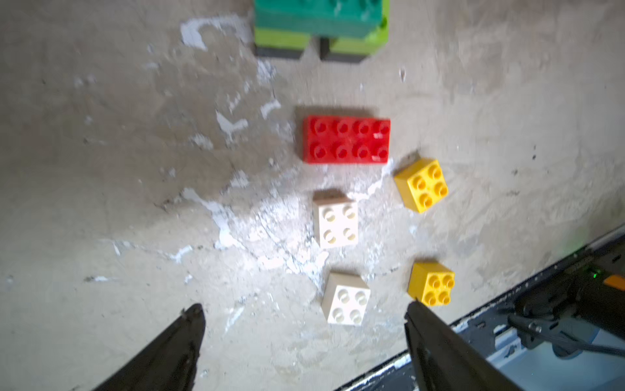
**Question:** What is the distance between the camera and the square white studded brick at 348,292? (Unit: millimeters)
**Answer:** 181

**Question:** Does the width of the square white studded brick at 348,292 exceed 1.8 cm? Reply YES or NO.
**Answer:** YES

